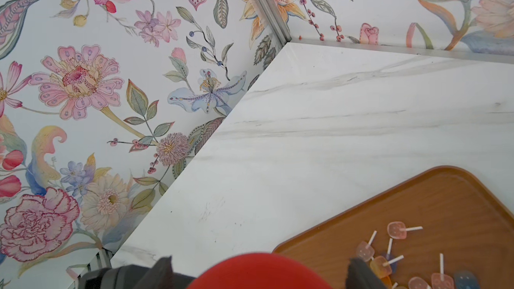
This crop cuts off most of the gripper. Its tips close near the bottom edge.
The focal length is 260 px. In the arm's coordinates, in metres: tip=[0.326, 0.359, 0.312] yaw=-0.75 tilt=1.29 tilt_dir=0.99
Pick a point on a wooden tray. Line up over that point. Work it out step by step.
Wooden tray: at (507, 241)
Where the gripper would land: (261, 278)
Gap right in the picture ~ 0.152 m
Gap up in the picture ~ 0.092 m
Picture right, in the arm's axes = (cos(yaw), sin(yaw)) = (cos(-0.75), sin(-0.75)) = (0.732, -0.682)
Picture up, in the arm's axes = (-sin(yaw), cos(yaw)) = (0.682, 0.732)
Move = gap right * picture right + gap up * picture up = 0.152 * (0.732, -0.682) + 0.092 * (0.682, 0.732) = (0.174, -0.036) m
Goal = tip + move = (0.326, 0.359) + (0.174, -0.036) = (0.500, 0.323) m
Length of the move = sqrt(0.174**2 + (-0.036)**2) = 0.178 m
Lined up already (within 0.02 m)? 0.178 >= 0.02, so no
